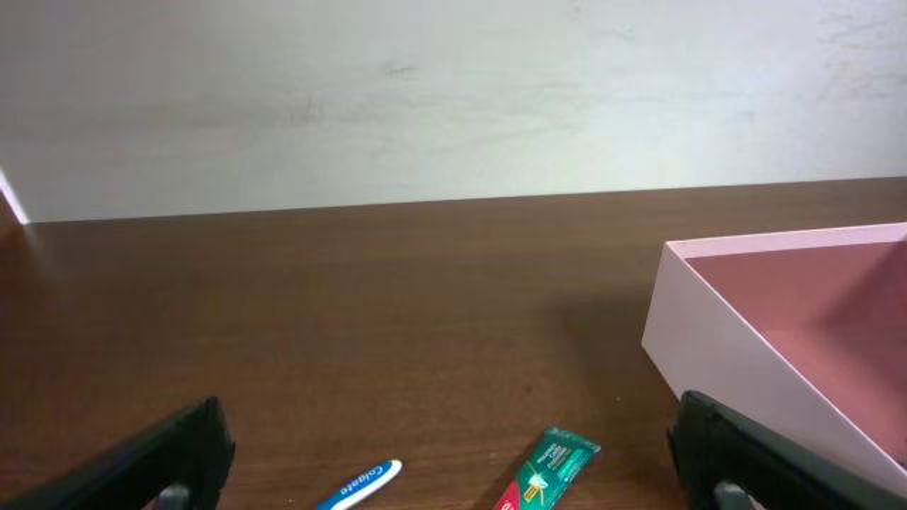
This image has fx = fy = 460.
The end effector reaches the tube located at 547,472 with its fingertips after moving five centimetres to the right, fifteen centimetres down and eleven centimetres forward.
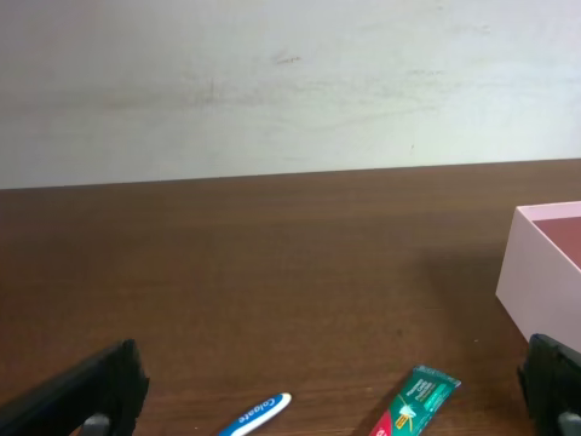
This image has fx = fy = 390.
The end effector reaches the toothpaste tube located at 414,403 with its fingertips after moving five centimetres to the right, fifteen centimetres down and eleven centimetres forward.
